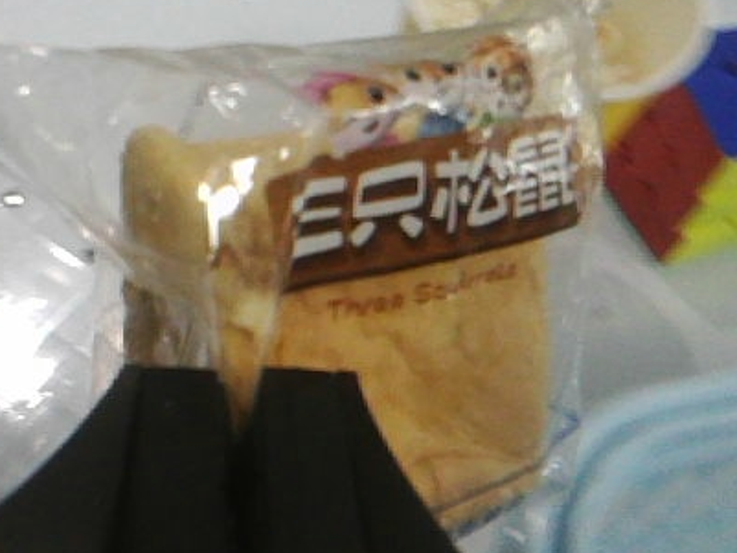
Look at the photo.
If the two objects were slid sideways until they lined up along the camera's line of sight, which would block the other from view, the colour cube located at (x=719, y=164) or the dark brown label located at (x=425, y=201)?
The dark brown label.
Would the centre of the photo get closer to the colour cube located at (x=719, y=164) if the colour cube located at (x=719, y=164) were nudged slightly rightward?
No.
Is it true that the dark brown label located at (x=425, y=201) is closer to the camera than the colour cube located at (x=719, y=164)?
Yes.
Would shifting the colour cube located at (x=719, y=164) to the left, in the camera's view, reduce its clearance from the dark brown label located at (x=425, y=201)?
Yes.
